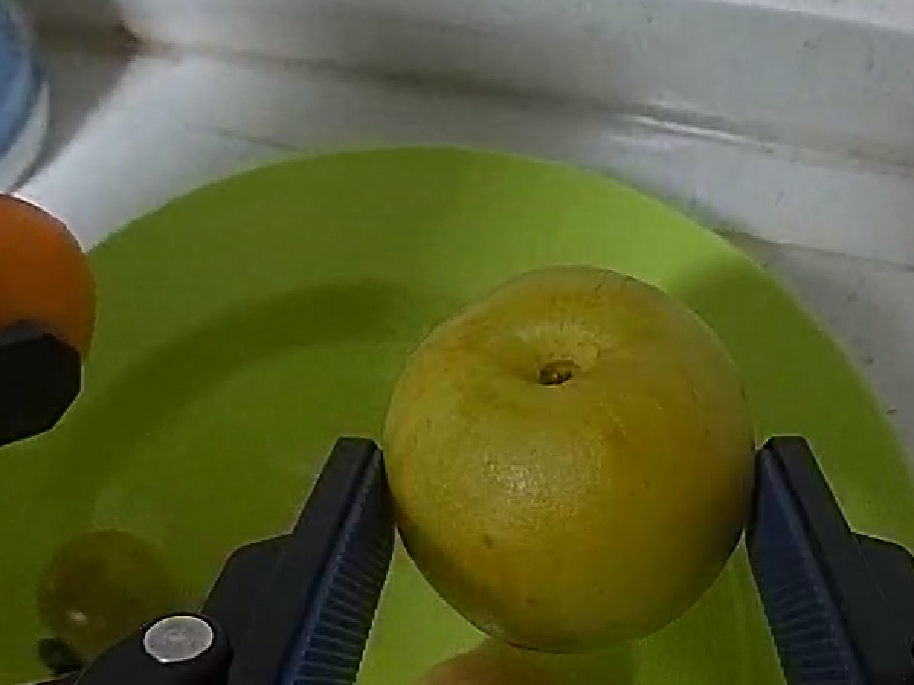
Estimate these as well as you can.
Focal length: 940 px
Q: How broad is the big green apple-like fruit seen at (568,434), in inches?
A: 1.7 in
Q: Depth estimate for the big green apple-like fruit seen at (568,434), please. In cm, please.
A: 10.1 cm
